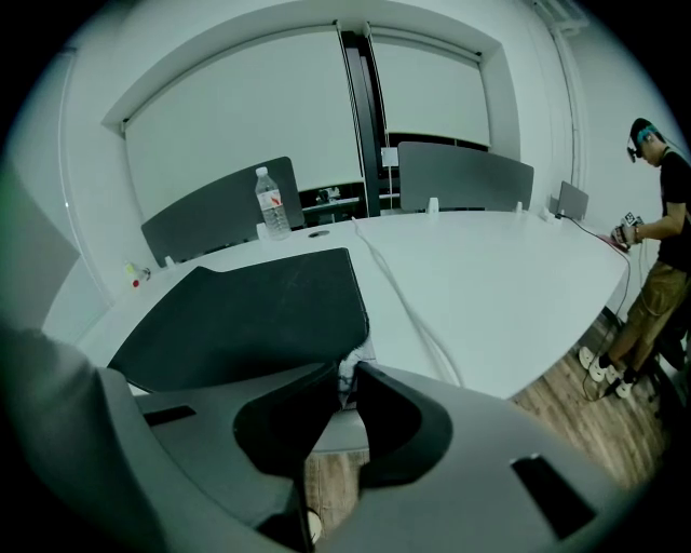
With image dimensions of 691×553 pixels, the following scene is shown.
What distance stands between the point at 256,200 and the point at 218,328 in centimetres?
47.3

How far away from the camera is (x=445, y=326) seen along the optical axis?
14.6 centimetres

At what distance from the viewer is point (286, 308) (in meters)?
0.20

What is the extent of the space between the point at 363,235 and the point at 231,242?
1.655ft

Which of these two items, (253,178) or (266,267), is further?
(253,178)

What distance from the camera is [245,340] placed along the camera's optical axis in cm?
15.4

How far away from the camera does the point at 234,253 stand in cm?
47.0

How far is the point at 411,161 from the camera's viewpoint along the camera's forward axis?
460 mm

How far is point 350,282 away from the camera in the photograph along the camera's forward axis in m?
0.23

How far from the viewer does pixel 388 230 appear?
417mm

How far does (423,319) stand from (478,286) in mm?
106

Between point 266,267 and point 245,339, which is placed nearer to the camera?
point 245,339

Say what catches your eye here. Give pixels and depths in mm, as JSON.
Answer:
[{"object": "desk mat", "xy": [249, 312], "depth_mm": 197}]

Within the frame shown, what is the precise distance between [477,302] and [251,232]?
2.160 ft

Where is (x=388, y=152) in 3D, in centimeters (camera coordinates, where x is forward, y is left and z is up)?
(65.6, -20.8, 61.0)

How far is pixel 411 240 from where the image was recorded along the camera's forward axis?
342mm

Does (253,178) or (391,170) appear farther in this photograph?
(391,170)

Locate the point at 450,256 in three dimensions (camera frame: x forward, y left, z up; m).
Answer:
(0.259, -0.188, 0.041)
